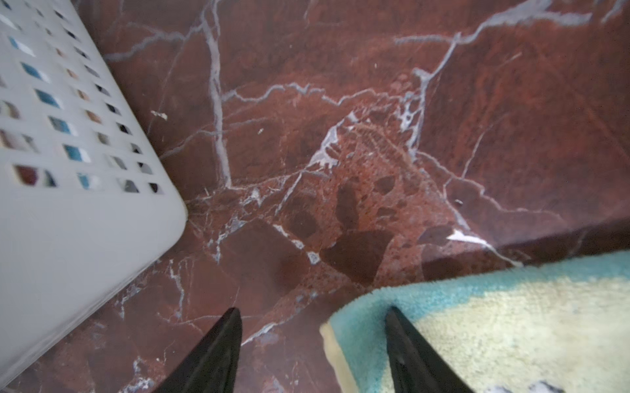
shift to point the jaws at the white basket at pixel (68, 221): Left 68 mm, up 54 mm
the cloth at pixel (511, 323) side-to-side offset from the jaws: Right 73 mm
